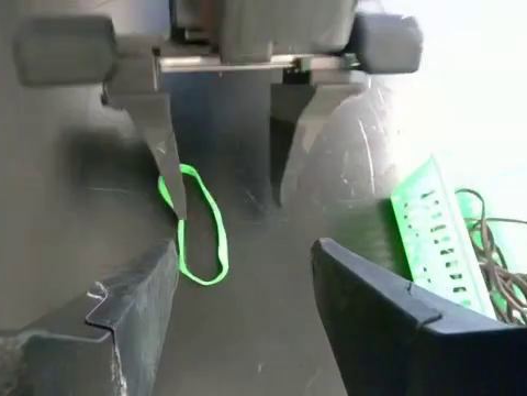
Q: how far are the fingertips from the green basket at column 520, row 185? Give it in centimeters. 23.8
